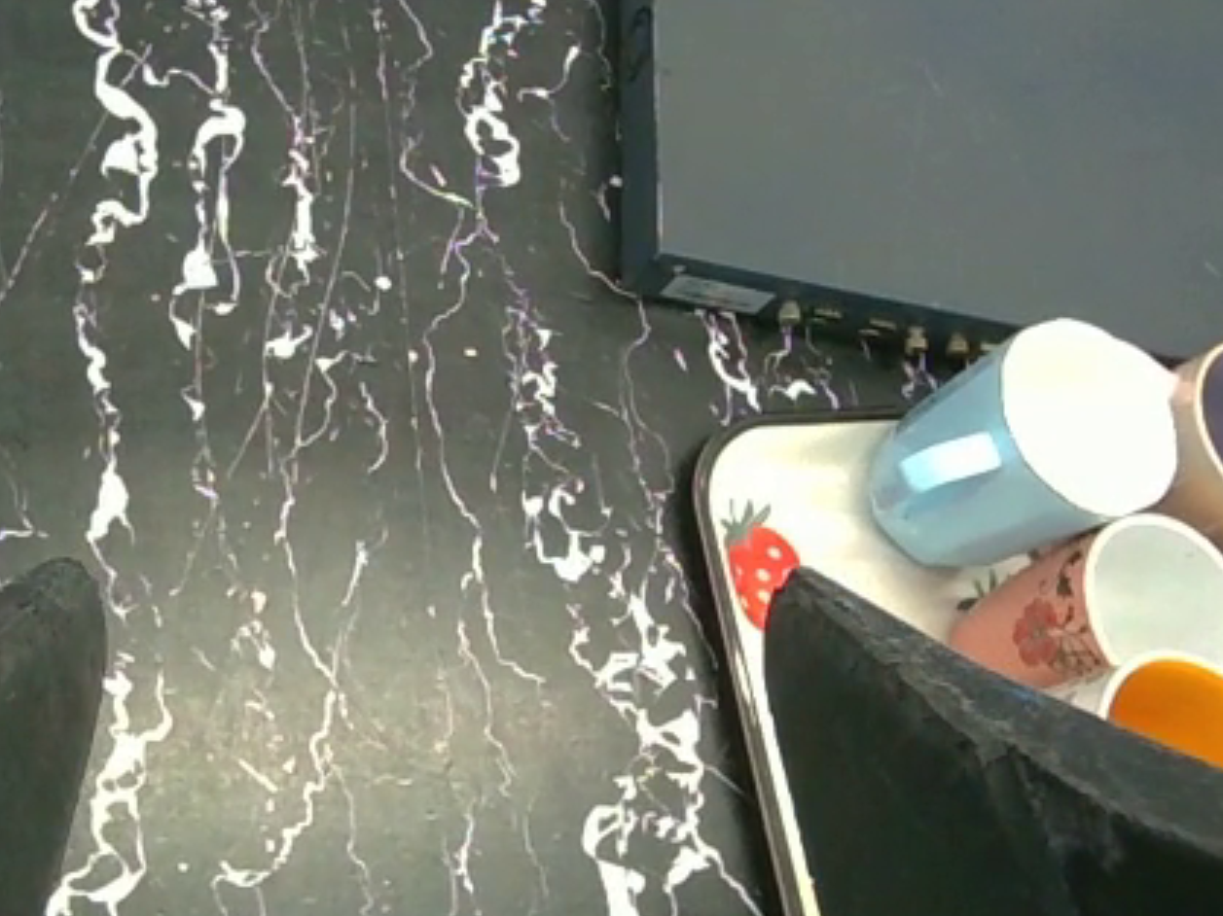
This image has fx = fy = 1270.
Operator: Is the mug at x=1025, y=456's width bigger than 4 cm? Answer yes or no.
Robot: Yes
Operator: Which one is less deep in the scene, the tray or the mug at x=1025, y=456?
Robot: mug
